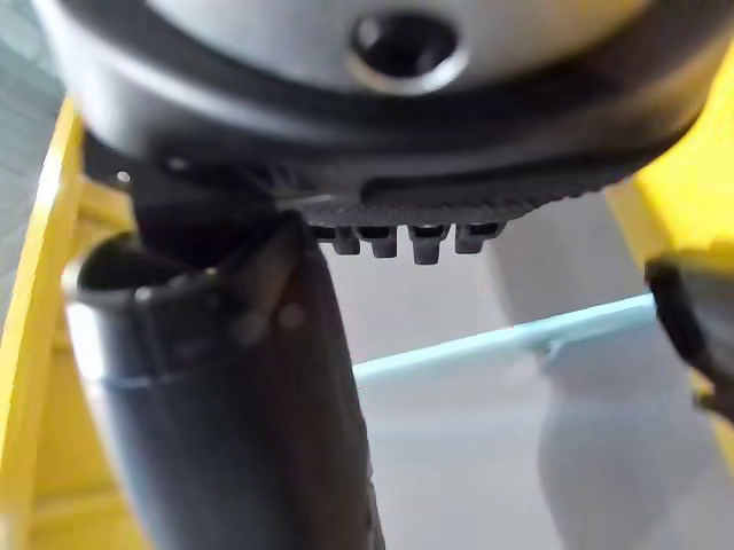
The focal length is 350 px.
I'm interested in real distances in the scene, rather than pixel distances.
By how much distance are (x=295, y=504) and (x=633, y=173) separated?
0.086 metres

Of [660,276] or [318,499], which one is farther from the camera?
[660,276]

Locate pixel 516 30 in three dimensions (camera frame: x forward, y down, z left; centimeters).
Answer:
(4.6, -3.4, -1.9)

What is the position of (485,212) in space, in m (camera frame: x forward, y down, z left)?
(0.069, -0.014, -0.022)

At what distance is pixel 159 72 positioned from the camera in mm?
46

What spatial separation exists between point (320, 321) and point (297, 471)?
1.06 inches

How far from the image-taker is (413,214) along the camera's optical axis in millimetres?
68

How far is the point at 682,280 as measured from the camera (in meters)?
0.104

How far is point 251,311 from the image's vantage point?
2.04 inches

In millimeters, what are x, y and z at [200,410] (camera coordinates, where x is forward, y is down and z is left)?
(49, 18, 25)

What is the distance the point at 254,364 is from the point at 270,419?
10 mm

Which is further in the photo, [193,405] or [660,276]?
[660,276]

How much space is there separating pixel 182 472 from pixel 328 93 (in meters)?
0.061

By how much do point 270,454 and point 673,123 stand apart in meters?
0.083

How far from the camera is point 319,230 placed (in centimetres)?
9.5

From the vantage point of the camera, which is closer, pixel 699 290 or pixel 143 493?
pixel 143 493

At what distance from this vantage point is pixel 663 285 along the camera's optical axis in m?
0.111

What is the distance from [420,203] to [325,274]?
0.072ft

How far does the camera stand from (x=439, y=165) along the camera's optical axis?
54 millimetres

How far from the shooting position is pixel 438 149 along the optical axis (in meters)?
0.052

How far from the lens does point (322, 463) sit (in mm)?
68
